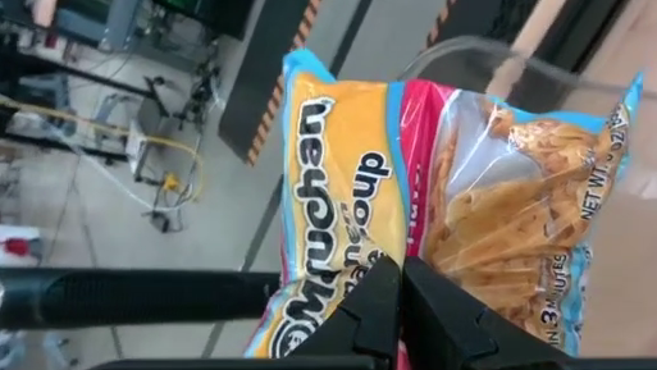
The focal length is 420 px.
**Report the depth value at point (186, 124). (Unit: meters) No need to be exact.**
Around 2.4 m.

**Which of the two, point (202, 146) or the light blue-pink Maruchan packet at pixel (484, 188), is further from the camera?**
Point (202, 146).

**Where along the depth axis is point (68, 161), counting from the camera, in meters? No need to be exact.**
Around 3.7 m.

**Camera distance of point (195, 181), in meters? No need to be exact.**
Around 2.3 m.

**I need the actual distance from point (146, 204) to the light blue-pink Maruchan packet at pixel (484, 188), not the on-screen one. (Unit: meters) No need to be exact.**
Around 2.8 m.

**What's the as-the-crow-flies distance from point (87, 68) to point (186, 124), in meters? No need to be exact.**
Around 0.7 m.

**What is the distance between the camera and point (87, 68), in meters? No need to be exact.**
Around 2.5 m.

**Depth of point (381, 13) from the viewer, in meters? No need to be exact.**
Around 1.5 m.

